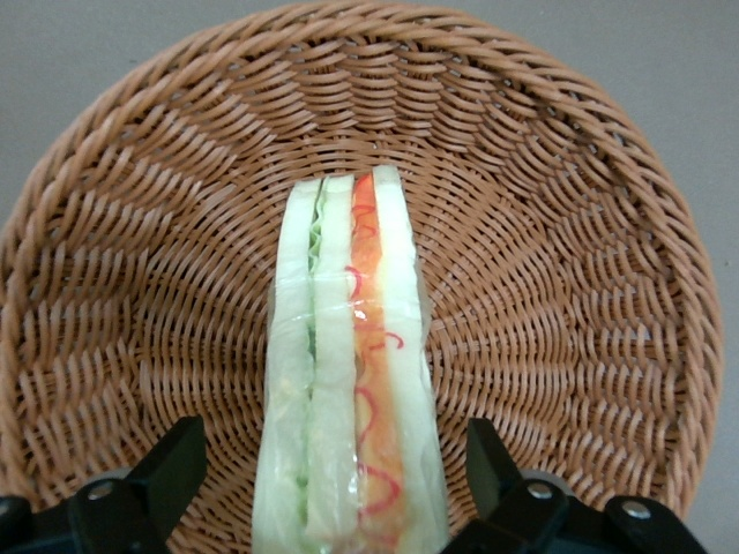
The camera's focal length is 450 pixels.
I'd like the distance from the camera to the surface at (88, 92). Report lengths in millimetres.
about 213 mm
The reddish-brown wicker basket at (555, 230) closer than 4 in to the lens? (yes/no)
no
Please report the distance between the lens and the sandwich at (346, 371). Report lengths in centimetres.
about 12.8 cm
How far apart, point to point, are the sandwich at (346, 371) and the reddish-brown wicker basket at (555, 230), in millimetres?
about 140 mm
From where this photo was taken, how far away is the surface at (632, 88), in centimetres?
about 23.1 cm
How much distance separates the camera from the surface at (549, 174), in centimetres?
about 19.8 cm
